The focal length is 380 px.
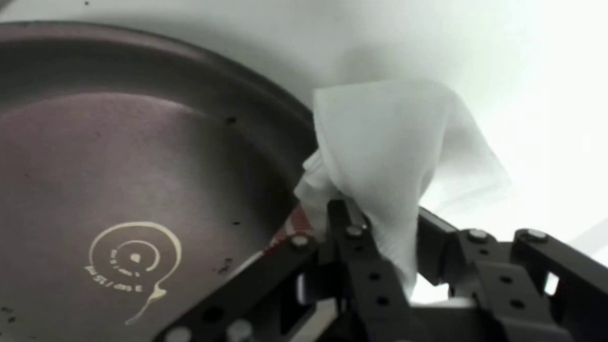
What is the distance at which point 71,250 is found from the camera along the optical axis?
0.238m

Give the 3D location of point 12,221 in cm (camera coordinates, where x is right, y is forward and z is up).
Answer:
(-17.0, 22.0, -2.9)

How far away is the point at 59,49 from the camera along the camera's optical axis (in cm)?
18.2

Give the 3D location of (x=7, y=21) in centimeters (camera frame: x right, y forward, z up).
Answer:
(-13.9, 17.7, 7.0)

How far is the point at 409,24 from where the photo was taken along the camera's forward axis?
0.233 meters

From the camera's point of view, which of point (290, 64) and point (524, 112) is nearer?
point (290, 64)

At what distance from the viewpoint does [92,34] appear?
0.183m

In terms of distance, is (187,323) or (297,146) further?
(297,146)

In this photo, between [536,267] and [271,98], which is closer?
[536,267]

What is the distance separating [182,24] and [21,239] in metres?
0.160

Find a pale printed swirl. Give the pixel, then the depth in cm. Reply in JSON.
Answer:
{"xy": [136, 257], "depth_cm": 25.3}

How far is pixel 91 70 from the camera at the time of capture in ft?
0.630

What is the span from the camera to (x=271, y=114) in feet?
0.748

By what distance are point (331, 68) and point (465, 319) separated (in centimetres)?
17.5

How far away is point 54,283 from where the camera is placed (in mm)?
245

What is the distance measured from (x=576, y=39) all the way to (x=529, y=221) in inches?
6.30

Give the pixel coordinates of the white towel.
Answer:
(385, 131)

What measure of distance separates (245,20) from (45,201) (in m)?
0.155

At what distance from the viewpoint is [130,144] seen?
216mm
